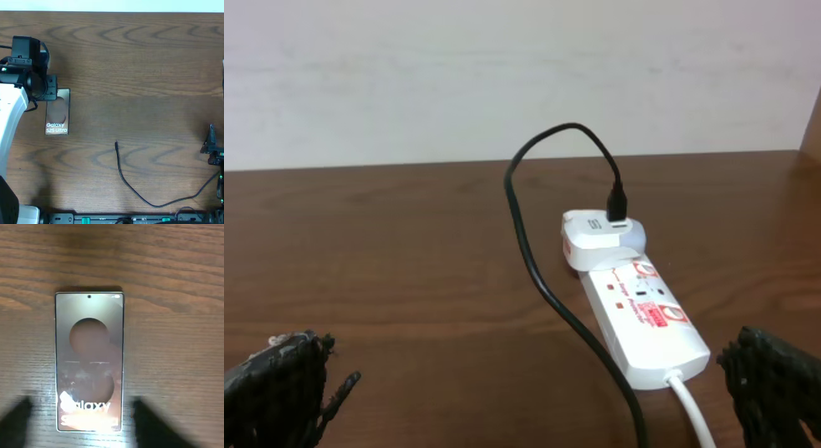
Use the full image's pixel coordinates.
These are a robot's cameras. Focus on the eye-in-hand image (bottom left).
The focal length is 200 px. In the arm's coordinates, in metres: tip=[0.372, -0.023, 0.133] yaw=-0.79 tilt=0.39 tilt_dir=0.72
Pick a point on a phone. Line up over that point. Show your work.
Phone: pixel (89, 342)
Going straight down, the gripper lands at: (78, 357)
Gap right in the picture ≈ 0.012 m
Gap up in the picture ≈ 0.018 m
Picture right, in the arm's axes = (cos(yaw), sin(yaw)) = (cos(-0.79), sin(-0.79)) = (0.704, -0.710)
Picture up, in the arm's axes = (-sin(yaw), cos(yaw)) = (0.710, 0.704)
Move = gap right · picture right + gap up · picture up = 0.012 · (0.704, -0.710) + 0.018 · (0.710, 0.704) = (0.021, 0.004) m
Target = tip + move = (0.372, -0.023) + (0.021, 0.004) = (0.393, -0.019) m
Length of the move = √(0.021² + 0.004²) = 0.021 m
Lined up to begin with (within 0.02 m)? 0.021 ≥ 0.02, so no
